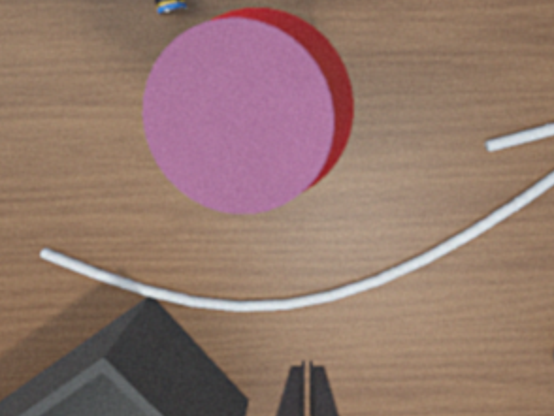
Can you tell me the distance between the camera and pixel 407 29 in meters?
0.181

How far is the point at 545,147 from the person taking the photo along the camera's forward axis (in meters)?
0.188

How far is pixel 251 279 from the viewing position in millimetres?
212

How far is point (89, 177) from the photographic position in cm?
20.5

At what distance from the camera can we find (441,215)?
0.198 meters

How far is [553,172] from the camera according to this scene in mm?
189

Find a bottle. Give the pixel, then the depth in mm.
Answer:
(247, 110), 73 mm

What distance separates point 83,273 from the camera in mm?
217

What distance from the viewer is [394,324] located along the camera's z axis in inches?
8.39
